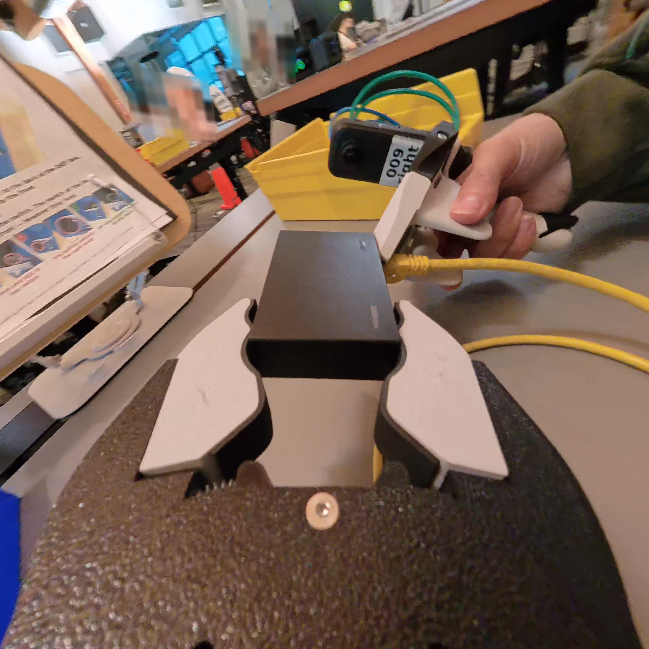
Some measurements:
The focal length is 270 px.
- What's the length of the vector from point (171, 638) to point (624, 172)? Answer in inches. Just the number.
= 12.2
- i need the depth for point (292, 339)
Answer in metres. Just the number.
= 0.094
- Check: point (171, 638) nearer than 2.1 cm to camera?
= no
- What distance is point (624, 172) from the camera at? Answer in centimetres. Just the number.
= 18.7
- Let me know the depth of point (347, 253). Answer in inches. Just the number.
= 5.5
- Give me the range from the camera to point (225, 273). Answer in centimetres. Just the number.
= 43.5
